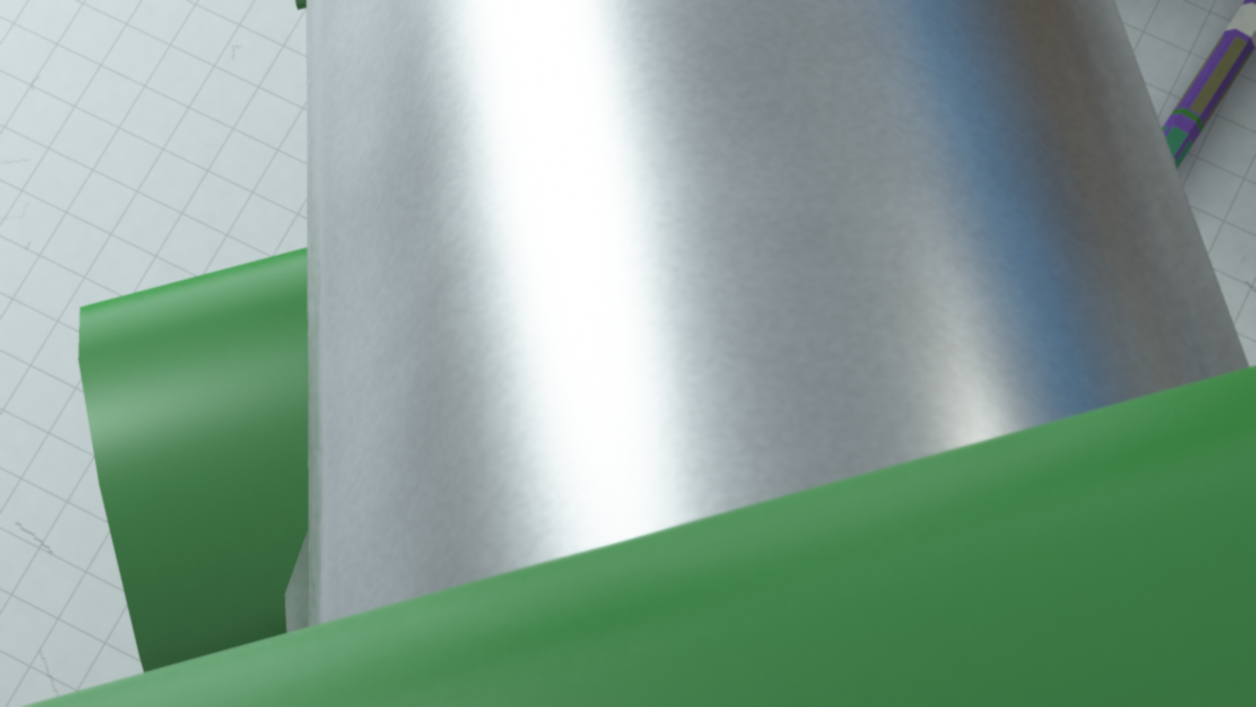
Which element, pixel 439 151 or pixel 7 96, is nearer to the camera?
pixel 439 151

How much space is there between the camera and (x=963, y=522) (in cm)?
17.3

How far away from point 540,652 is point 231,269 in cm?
24.5

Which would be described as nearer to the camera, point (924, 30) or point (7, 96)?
point (924, 30)

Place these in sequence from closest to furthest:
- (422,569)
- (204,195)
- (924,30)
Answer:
(422,569) → (924,30) → (204,195)

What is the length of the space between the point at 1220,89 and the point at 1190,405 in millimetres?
473

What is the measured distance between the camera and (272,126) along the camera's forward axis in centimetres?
64.4

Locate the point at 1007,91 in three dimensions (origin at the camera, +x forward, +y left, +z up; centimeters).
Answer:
(22.7, -3.1, 2.1)

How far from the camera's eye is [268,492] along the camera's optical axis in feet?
1.203

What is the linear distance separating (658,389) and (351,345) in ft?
0.136

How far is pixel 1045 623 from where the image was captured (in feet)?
0.526

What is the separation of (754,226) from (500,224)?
0.022m

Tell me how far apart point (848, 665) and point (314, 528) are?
0.281 feet

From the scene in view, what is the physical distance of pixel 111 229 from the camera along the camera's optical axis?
63.5 cm

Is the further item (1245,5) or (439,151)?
(1245,5)

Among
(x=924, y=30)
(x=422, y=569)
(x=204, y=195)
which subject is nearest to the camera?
(x=422, y=569)

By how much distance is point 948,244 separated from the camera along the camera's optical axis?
0.207 m

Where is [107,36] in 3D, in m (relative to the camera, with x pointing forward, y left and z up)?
(0.651, 0.121, 0.074)

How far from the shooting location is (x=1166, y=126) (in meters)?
0.638

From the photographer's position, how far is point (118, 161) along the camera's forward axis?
25.23 inches

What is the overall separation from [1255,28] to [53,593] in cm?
30.0

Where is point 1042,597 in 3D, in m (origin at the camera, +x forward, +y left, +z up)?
(0.162, -0.024, -0.014)

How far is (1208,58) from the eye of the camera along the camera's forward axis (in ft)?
2.113
